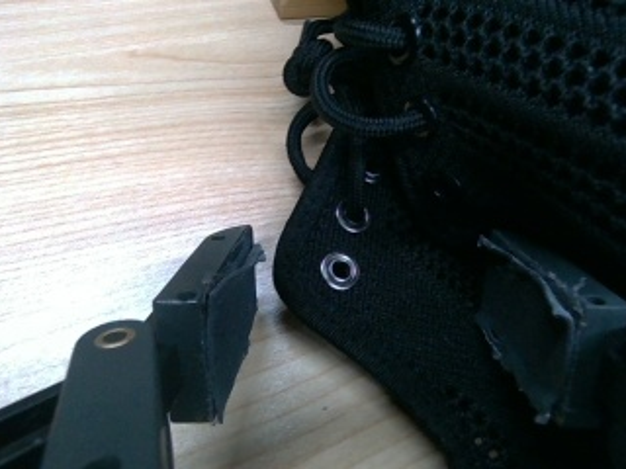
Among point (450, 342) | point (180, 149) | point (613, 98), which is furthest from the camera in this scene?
point (180, 149)

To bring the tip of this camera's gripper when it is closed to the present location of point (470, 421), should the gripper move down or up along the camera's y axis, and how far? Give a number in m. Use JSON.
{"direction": "down", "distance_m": 0.030}

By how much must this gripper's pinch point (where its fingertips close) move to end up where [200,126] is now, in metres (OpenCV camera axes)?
(-0.052, -0.044, 0.032)

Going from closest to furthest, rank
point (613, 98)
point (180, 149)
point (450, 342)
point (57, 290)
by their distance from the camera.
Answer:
1. point (613, 98)
2. point (450, 342)
3. point (57, 290)
4. point (180, 149)

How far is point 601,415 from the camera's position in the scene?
0.07 meters

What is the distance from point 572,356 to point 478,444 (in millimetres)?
29

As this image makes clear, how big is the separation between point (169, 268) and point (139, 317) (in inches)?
0.59

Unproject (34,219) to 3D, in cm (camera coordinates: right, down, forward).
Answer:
(-7.8, -0.4, 12.1)

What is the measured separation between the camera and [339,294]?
0.310 ft

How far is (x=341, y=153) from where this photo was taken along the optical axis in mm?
101

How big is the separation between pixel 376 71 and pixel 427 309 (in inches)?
2.24

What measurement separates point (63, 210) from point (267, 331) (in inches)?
2.69

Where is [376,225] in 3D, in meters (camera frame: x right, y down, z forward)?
(0.015, -0.002, 0.100)

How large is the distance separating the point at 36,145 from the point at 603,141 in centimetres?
14.9

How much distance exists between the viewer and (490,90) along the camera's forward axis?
8.2 cm

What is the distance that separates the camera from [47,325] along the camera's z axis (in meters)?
0.11

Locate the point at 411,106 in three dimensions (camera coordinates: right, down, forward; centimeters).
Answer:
(2.2, -2.9, 9.4)

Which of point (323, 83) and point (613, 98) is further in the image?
point (323, 83)

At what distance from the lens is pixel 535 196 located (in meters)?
0.08

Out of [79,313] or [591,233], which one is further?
[79,313]

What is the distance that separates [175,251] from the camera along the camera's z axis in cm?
12.1

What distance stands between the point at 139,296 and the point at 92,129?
0.202 feet

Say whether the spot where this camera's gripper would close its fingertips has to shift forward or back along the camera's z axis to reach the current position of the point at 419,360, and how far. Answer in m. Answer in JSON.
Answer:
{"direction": "back", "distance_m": 0.023}

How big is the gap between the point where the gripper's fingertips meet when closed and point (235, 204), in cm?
4.5

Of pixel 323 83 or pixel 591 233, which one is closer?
pixel 591 233

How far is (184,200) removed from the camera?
130 millimetres

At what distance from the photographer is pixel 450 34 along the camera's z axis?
0.09 metres
